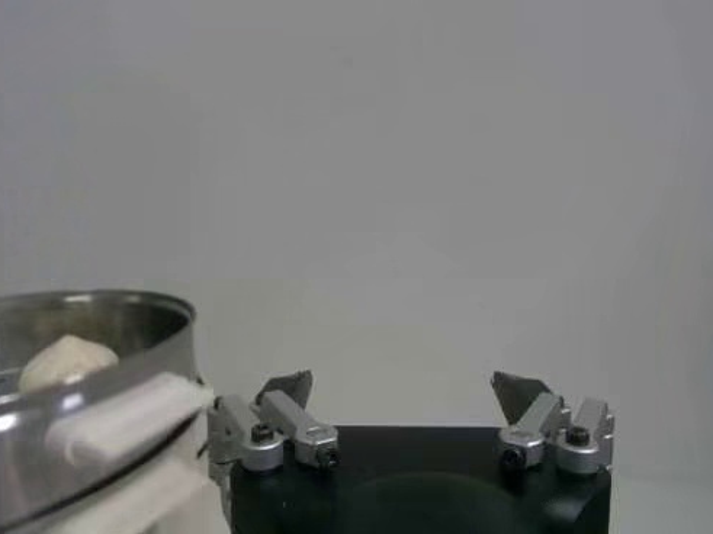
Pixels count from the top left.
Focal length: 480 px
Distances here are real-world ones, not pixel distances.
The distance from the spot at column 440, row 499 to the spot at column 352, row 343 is 467 millimeters.
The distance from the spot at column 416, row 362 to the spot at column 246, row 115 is 371 millimeters.
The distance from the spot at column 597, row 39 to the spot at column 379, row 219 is 285 millimeters.
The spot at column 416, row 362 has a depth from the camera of 567 millimeters.
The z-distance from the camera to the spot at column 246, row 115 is 605 millimeters.
